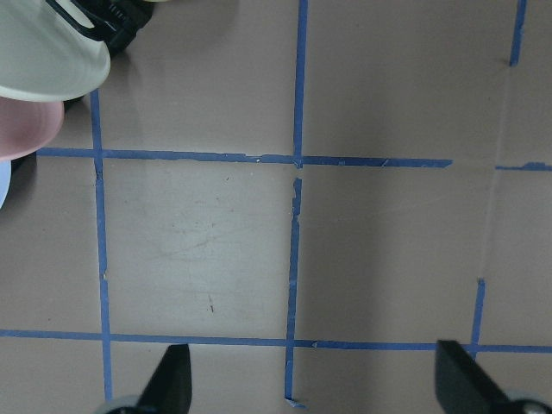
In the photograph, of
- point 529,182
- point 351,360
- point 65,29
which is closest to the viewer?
point 65,29

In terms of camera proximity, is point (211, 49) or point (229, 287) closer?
point (211, 49)

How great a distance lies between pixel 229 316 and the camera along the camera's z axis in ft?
1.707

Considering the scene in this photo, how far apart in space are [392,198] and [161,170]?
11.17 inches

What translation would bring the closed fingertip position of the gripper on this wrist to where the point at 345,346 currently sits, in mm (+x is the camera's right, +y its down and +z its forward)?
(76, 124, 368)

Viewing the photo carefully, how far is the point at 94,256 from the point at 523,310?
55.4 cm

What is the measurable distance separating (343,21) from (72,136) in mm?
344

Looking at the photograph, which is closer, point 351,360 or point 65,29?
point 65,29

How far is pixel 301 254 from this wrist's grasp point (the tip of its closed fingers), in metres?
0.345

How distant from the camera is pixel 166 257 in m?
0.506

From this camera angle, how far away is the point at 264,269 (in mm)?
509

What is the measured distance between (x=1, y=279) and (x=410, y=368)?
0.545 metres

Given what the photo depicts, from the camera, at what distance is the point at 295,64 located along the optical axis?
46.2 cm

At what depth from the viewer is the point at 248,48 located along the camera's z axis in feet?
1.506

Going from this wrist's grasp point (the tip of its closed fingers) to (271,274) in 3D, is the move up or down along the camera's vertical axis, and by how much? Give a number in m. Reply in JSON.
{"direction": "down", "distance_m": 0.027}

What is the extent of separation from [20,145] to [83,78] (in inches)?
3.51

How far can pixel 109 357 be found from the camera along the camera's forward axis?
0.531 meters

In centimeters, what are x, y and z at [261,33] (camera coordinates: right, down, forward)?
(-1.9, -20.0, 45.6)

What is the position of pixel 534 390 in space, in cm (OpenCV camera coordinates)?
(34.6, 24.6, 53.8)

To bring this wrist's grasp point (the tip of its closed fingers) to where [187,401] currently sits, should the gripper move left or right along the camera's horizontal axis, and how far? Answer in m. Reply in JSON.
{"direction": "left", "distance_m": 0.044}

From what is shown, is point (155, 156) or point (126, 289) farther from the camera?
point (126, 289)

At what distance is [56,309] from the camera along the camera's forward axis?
1.701 feet

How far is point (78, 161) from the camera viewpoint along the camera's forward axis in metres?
0.483

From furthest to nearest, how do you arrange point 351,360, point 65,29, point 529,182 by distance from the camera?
1. point 351,360
2. point 529,182
3. point 65,29

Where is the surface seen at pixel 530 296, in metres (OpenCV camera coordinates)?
(0.324, 0.113, 0.512)

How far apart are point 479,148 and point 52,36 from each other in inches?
19.57

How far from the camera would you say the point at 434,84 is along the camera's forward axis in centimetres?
46.4
